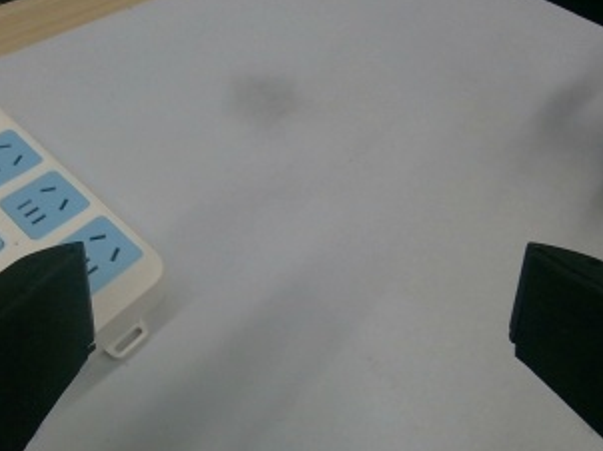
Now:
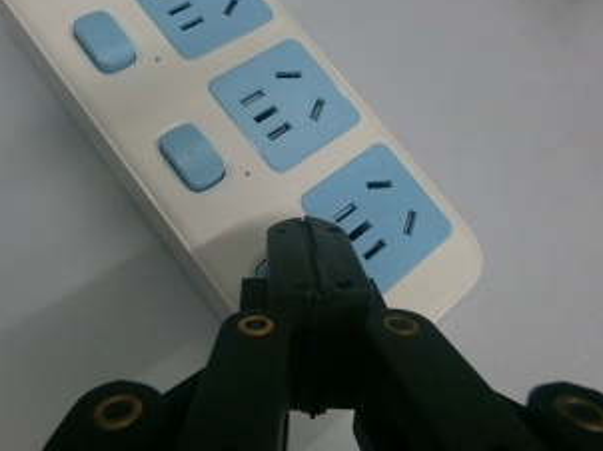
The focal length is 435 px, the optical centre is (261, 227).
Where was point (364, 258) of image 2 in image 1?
[84, 277]
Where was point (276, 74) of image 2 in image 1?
[40, 190]
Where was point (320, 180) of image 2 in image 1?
[61, 240]
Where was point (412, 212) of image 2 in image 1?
[117, 248]
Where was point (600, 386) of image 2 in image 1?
[294, 344]
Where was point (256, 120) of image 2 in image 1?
[25, 216]
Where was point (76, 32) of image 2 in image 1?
out of view
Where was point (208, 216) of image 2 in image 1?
out of view
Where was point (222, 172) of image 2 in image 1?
[1, 245]
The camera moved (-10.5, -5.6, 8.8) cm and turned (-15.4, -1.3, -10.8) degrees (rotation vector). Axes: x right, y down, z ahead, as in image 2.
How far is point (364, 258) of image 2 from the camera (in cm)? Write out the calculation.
Same point in image 1: (84, 277)
Lens distortion: small
Corrected for the turn = (84, 277) rotated by (15.4, 1.3, 10.8) degrees = (98, 126)
Shift in x = 98 - 364 = -266 px
Pixels from centre = 98 - 261 = -163 px
Depth = (focal length · move right - pixels from centre · move ahead) / shift = (435 · (-10.5) - (-163) · 8.8) / (-266) = (-4567.5 - (-1434.4)) / (-266) = -3133.1 / (-266) = 11.8 cm
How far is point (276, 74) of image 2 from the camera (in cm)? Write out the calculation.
Same point in image 1: (40, 190)
Lens distortion: small
Corrected for the turn = (40, 190) rotated by (15.4, 1.3, 10.8) degrees = (59, 24)
Shift in x = 59 - 276 = -217 px
Pixels from centre = 59 - 261 = -202 px
Depth = (focal length · move right - pixels from centre · move ahead) / shift = (435 · (-10.5) - (-202) · 8.8) / (-217) = (-4567.5 - (-1777.6)) / (-217) = -2789.9 / (-217) = 12.9 cm
